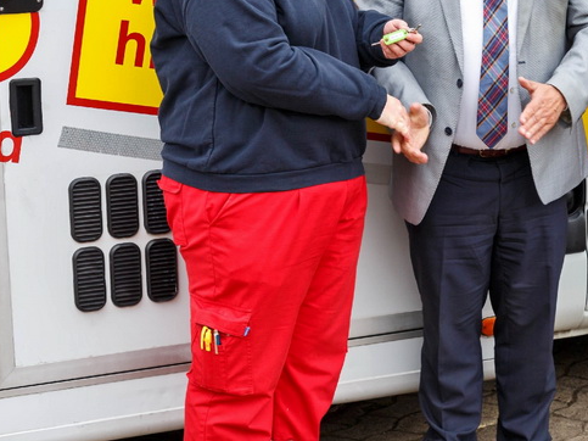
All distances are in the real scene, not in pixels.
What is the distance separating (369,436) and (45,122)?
1.54m

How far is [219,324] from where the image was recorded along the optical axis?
368 centimetres

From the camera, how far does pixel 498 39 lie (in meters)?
4.02

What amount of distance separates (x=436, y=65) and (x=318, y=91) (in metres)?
0.56

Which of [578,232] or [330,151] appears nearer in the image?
[330,151]

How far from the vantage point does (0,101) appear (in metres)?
3.81

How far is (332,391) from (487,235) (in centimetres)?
56

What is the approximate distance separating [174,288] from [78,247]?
10.7 inches

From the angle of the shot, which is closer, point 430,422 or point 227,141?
point 227,141

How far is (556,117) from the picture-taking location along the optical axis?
3969 mm

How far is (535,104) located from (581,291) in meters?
0.90

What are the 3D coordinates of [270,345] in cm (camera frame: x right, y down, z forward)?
(-5, 28, 374)

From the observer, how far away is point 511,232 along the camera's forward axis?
4126mm

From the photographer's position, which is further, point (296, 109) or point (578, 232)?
point (578, 232)

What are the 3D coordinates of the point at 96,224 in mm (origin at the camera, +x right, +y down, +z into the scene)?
(-471, 8, 3980)

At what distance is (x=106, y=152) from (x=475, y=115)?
2.96 feet

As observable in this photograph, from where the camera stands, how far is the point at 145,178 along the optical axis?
4009 millimetres

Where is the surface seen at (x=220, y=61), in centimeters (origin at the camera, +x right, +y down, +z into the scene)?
(-16, -34, 352)

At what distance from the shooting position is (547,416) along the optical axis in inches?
169

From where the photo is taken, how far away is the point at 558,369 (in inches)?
211

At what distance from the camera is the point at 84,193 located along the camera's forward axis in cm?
395
